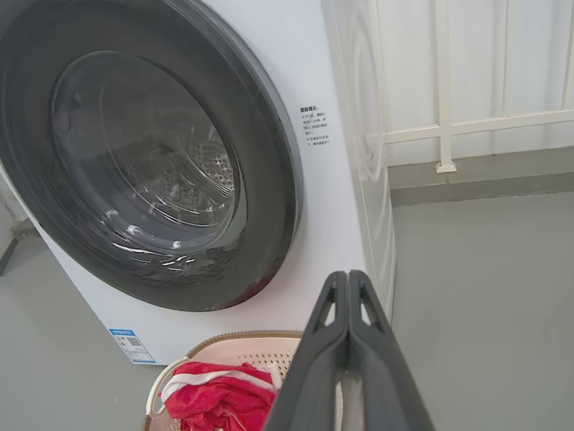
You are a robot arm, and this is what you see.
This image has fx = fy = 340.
From where this photo was taken, how far away is pixel (x=336, y=245)?
Answer:
50 cm
So how far away from us is pixel (x=463, y=284) in this picture?
Answer:
80 cm
Depth of pixel (x=210, y=100) from the viewer?
Answer:
43 cm
Tell me the distance from the viewpoint to pixel (x=193, y=278).
Answer:
57 cm
Let me check the distance from pixel (x=427, y=317) to pixel (x=460, y=68).
Answer:
102 cm
Camera distance of pixel (x=442, y=208)?
Answer:
120 cm
Which one is closer to the lens, pixel (x=460, y=68) or pixel (x=427, y=317), in this image?
Answer:
Pixel (x=427, y=317)
Tell me the distance between pixel (x=442, y=208) and pixel (x=210, y=100).
Answer:
102 cm
